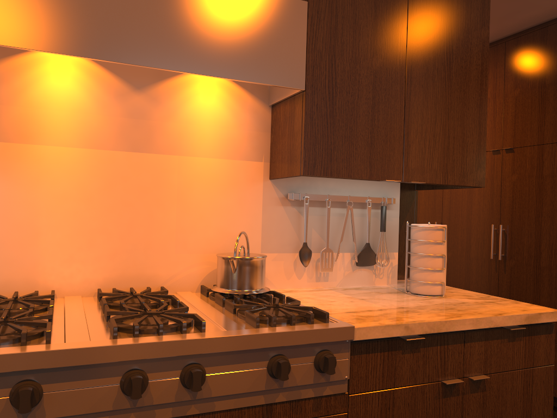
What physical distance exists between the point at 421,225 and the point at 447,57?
70cm

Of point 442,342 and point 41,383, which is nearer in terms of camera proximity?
point 41,383

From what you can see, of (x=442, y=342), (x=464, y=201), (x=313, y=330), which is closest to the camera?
(x=313, y=330)

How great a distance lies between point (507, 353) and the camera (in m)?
1.67

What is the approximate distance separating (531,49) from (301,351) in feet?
9.93

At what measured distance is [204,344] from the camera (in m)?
1.20

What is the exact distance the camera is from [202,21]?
157cm

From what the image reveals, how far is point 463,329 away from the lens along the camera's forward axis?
1.55 m

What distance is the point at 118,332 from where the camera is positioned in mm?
1254

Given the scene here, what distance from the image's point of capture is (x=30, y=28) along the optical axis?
137 cm

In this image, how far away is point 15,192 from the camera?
1.63 metres

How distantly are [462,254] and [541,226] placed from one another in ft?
2.41

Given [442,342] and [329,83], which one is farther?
[329,83]

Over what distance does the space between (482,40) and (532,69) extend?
5.09ft

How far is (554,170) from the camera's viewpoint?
3.16 meters

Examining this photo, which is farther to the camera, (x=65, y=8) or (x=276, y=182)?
(x=276, y=182)

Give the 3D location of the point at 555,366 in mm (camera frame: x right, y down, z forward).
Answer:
(1785, 1016, 3113)

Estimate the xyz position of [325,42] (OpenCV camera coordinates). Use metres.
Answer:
(0.17, -0.61, 1.76)

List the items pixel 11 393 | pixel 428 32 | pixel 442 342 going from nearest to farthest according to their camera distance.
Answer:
pixel 11 393 < pixel 442 342 < pixel 428 32

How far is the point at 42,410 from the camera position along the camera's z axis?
42.1 inches

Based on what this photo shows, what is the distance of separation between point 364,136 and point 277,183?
0.41 m

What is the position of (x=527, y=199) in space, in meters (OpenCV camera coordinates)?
(1.72, -0.07, 3.34)

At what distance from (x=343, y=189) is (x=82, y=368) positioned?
53.5 inches
